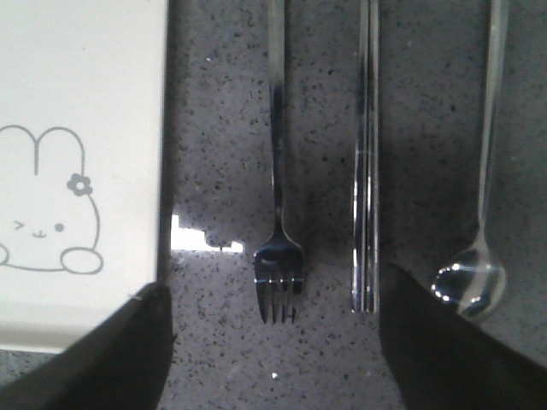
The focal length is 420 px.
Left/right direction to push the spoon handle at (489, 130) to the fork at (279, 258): left.
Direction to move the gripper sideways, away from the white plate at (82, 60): right.
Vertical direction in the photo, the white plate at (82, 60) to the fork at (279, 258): down.
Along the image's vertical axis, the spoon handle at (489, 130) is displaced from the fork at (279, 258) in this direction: up.
